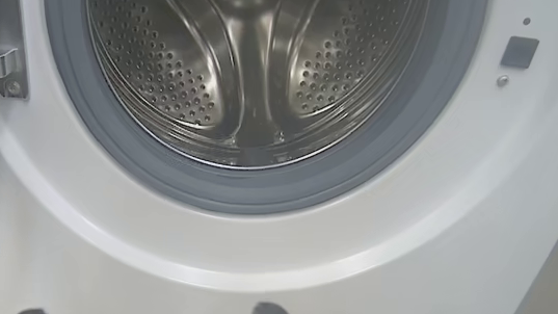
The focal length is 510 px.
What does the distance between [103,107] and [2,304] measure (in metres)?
0.248

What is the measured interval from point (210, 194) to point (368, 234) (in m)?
0.150

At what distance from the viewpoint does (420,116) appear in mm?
450

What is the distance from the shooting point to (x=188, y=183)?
0.457m

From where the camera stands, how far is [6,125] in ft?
1.331

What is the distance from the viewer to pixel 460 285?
0.515 meters

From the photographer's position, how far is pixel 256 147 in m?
0.482

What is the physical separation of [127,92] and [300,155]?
0.532 ft

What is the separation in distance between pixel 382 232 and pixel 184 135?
0.200 metres

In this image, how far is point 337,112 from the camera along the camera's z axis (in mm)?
469

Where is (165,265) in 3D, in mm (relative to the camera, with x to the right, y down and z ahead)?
(-109, 105, 486)

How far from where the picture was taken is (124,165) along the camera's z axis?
17.31 inches

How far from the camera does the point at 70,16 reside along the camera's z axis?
1.243 ft

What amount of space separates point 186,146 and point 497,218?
27.2 centimetres

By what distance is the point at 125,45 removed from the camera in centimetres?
42.4

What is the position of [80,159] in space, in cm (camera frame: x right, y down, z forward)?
(-17.2, 0.0, 43.2)

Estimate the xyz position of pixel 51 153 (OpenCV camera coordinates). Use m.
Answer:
(-0.196, -0.005, 0.425)

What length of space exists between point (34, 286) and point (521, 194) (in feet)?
1.472
